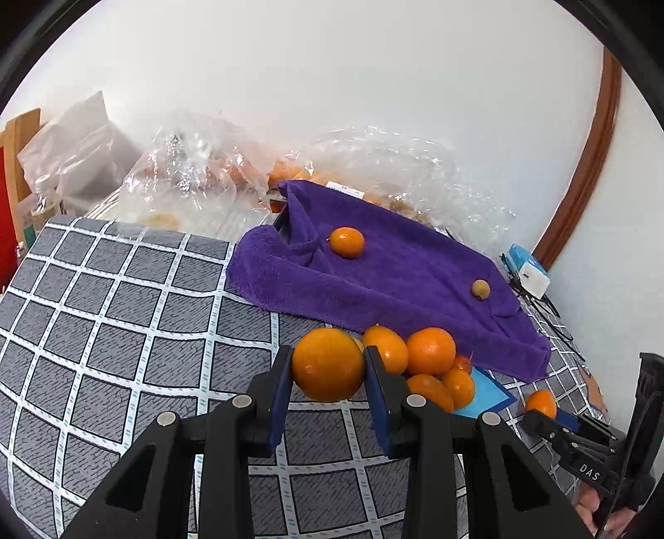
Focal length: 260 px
what is distance of the smooth orange at (328, 364) to the camera
Give it in millimeters. Answer in JSON.
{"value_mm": 97}
Quick one: depth of pixel (525, 360)? Give it in millimeters. Answer in JSON.
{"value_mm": 203}
For pixel (291, 189) and pixel (117, 258), which is farther from the camera? Answer in JSON.
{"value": "pixel (291, 189)"}
How far from the camera would you say pixel (431, 389) is? Give it in millimeters. Answer in JSON.
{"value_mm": 138}
